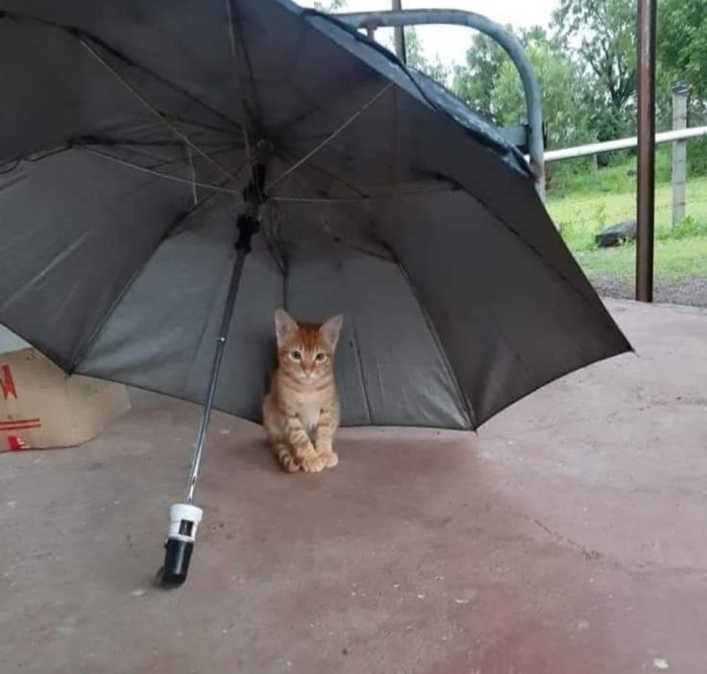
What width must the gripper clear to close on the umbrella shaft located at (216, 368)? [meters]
0.01
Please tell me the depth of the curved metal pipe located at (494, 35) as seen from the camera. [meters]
2.04
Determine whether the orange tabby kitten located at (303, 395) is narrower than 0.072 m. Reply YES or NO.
NO.
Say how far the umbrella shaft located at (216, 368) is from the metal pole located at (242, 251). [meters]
0.17
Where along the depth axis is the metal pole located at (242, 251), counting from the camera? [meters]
1.61
